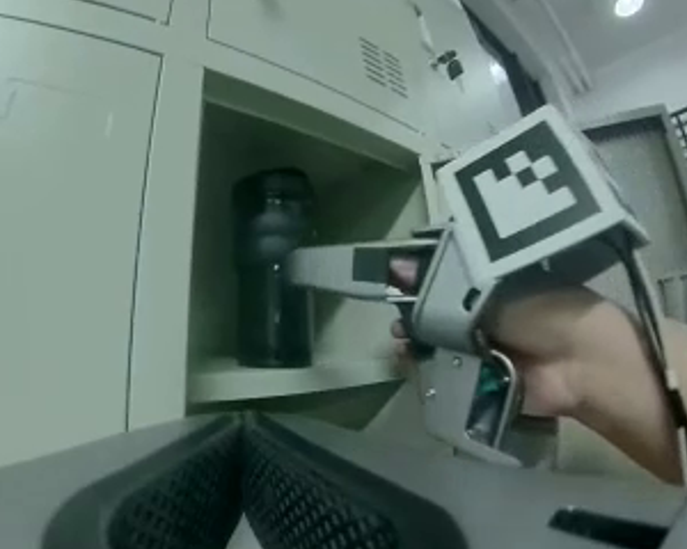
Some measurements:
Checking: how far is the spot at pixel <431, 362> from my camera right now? It's 19.7 cm away.
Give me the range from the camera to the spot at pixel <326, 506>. Roughly 7.7 cm.
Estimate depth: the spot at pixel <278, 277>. It's 31.7 cm away.
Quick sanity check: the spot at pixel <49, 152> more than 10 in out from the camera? no
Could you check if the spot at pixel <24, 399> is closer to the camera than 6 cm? no
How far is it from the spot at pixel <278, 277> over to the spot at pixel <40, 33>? It comes to 26.9 cm.
